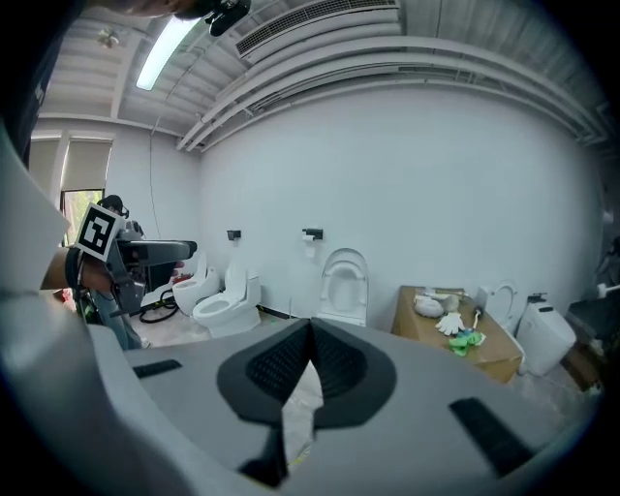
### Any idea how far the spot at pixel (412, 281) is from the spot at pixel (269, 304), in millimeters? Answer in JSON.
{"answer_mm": 1598}

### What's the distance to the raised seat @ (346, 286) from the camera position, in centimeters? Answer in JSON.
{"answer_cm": 108.4}

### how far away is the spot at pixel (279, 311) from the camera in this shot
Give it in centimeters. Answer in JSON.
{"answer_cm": 169.8}

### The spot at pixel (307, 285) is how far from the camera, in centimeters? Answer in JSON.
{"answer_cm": 147.6}

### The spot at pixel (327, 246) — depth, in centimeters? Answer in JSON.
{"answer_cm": 133.8}

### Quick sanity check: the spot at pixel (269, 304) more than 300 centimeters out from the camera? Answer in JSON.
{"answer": false}

